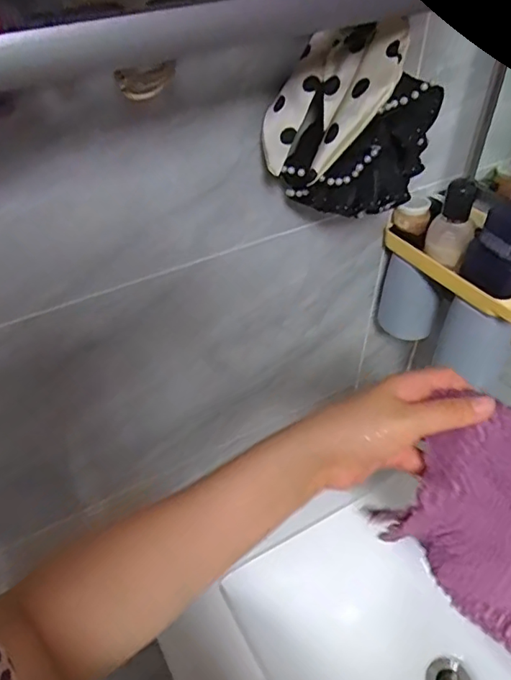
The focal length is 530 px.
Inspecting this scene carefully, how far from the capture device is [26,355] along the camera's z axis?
1.462 ft

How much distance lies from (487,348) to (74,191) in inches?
16.26

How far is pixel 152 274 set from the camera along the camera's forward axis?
45.3cm

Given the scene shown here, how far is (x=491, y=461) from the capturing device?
33.5 cm

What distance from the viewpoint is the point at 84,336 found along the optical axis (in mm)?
461

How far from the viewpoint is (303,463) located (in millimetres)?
322

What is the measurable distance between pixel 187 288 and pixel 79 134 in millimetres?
168

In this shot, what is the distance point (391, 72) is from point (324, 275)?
0.858 feet

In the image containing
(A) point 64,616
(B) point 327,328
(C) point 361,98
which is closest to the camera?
(A) point 64,616

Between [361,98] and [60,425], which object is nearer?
[361,98]

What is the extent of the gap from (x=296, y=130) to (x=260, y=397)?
1.121 feet

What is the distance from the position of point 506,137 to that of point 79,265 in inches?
19.38

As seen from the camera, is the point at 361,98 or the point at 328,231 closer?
the point at 361,98

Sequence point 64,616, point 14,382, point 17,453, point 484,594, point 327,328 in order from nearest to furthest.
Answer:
point 64,616 < point 484,594 < point 14,382 < point 17,453 < point 327,328

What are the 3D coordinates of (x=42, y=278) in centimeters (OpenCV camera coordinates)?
(-16.3, -4.7, 40.3)

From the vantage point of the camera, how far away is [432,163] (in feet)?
1.841

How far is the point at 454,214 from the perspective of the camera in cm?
50.0

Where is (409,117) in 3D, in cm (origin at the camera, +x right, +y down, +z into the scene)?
(12.2, -17.7, 42.0)

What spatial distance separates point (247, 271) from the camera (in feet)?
1.677

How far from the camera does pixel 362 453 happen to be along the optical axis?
32.4cm

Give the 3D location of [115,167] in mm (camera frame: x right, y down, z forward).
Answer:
(-103, -127, 388)

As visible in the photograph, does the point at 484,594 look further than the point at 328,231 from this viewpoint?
No

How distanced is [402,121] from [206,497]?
0.327 meters
